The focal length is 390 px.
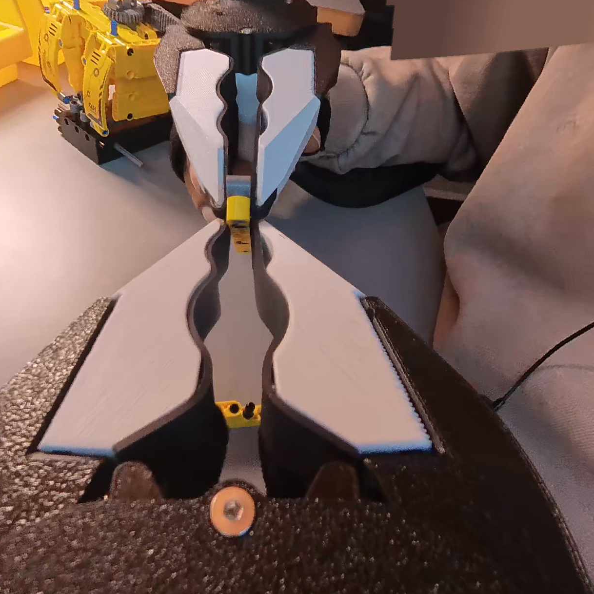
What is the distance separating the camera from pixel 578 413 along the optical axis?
0.188 metres

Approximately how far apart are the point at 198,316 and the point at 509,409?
7.26 inches

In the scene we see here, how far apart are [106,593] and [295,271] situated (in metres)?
0.077

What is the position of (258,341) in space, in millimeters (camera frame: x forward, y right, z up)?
(245, -26, -26)

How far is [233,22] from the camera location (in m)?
0.188

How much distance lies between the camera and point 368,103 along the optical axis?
0.305 meters

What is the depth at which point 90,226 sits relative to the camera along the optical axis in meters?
0.268

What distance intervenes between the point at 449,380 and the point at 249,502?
0.046 metres

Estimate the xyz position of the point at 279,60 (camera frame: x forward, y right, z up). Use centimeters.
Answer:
(17.7, -0.9, 11.3)

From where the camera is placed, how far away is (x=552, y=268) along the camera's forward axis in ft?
0.701

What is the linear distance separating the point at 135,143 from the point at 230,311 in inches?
7.71

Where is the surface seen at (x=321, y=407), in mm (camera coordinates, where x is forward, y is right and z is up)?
(74, 4, -19)

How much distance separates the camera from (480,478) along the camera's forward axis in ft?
0.221

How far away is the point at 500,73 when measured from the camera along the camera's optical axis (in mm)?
306

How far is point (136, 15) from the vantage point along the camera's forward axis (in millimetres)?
266

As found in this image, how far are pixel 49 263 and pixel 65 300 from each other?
3.4 centimetres

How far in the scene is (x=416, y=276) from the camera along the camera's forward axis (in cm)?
31.8
